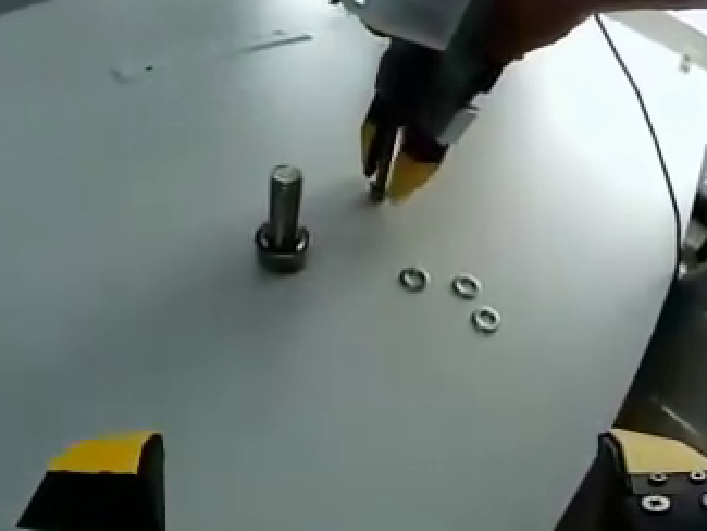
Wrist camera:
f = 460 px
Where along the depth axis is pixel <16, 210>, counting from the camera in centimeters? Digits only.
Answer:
29.1
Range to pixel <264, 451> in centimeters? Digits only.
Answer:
20.8
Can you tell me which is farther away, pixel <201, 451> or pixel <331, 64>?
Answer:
pixel <331, 64>
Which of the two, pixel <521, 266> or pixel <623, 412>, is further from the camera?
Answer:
pixel <521, 266>
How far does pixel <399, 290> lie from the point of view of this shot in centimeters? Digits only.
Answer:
29.6
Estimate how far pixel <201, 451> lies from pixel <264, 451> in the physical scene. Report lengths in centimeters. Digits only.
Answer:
3.1
